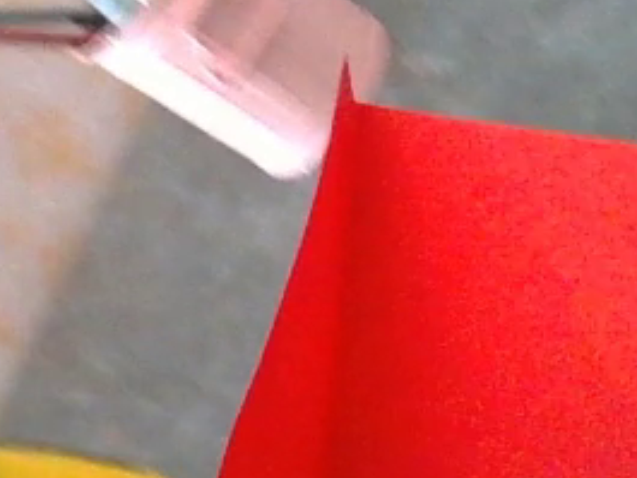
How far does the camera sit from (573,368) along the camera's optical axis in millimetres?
119

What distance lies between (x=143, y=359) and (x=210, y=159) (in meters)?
0.123

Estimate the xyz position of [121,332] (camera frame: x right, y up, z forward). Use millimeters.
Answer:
(-113, -54, 528)

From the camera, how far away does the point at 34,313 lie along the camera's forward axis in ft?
2.125

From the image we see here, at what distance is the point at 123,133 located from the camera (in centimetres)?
67.0

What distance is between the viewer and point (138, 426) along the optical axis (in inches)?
18.34

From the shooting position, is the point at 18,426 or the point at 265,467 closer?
the point at 265,467

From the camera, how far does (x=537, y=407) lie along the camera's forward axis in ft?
0.389

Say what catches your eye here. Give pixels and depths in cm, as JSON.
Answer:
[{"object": "pink cup", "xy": [234, 61], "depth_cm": 40.6}]

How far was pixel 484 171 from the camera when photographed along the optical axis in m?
0.131

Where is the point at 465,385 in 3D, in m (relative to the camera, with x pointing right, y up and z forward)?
(0.018, -0.019, 0.120)

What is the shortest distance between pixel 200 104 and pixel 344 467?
0.324 meters

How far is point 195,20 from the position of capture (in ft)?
1.287

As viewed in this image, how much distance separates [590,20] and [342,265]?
262 mm

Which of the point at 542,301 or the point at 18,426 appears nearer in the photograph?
the point at 542,301

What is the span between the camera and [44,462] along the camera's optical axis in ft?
0.673

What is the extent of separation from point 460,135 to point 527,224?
0.016 metres

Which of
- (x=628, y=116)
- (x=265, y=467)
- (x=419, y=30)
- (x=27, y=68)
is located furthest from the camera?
(x=27, y=68)
